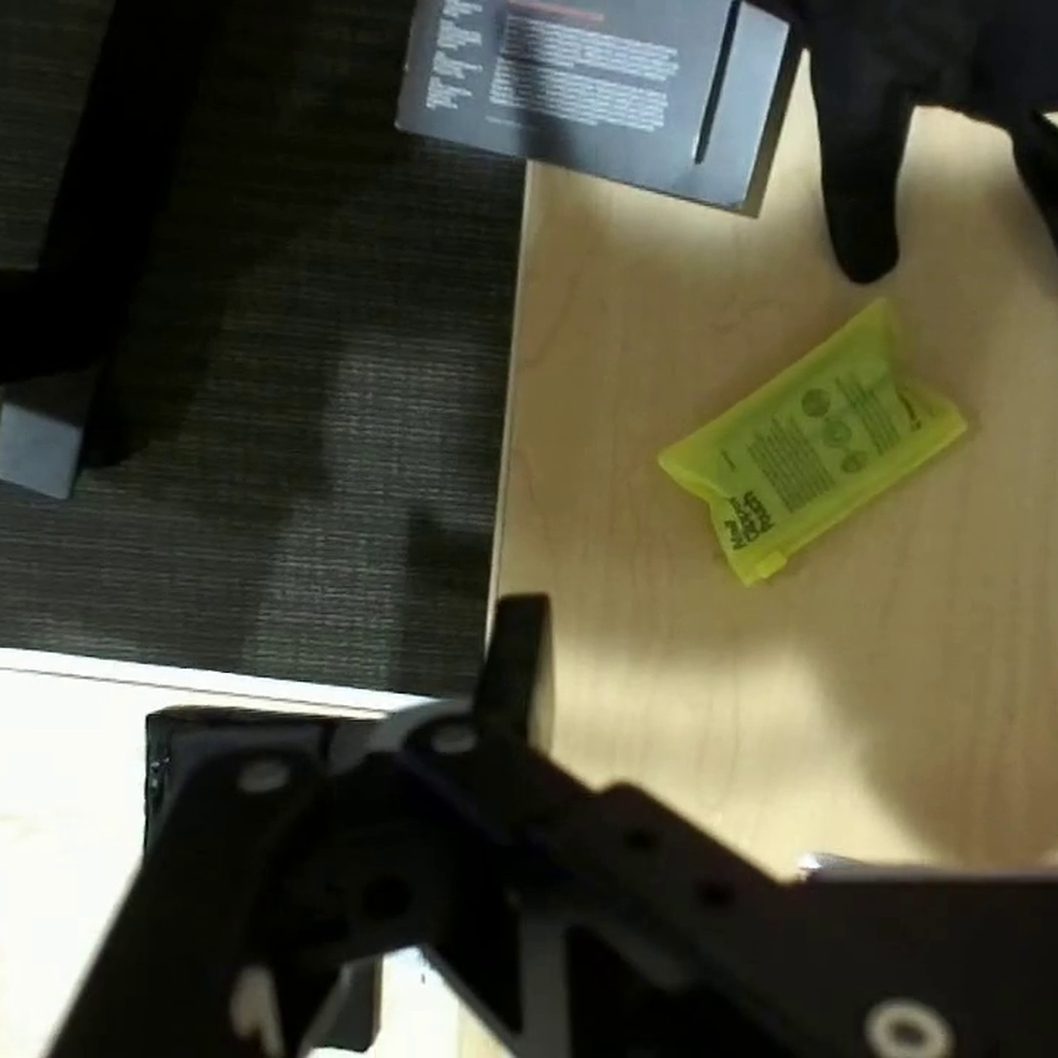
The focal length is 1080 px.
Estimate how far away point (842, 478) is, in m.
0.395
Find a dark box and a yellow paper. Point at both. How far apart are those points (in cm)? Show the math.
Dark box: at (625, 90), depth ~ 36.0 cm
Yellow paper: at (841, 423), depth ~ 38.9 cm
Offset in the image plane ~ 13.3 cm
Depth offset = 38.9 - 36.0 = 2.9 cm
Straight-line distance = sqrt(offset in the image plane**2 + depth offset**2) = sqrt(13.3**2 + 2.9**2) = 13.6 cm
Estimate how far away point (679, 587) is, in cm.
40.8
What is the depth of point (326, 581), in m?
1.226
